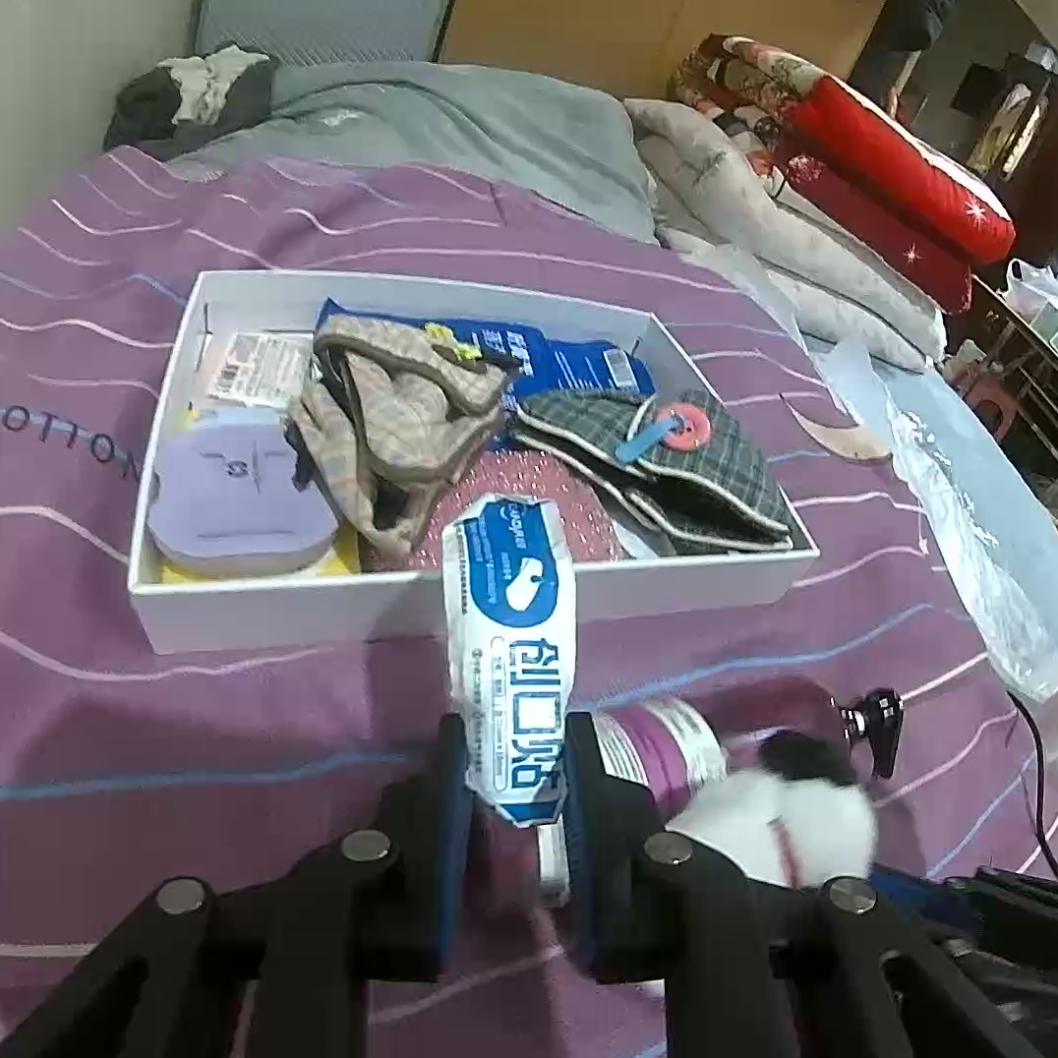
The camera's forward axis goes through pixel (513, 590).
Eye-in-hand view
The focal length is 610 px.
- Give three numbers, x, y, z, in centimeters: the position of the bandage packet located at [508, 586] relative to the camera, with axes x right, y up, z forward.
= (0.0, -0.1, 11.9)
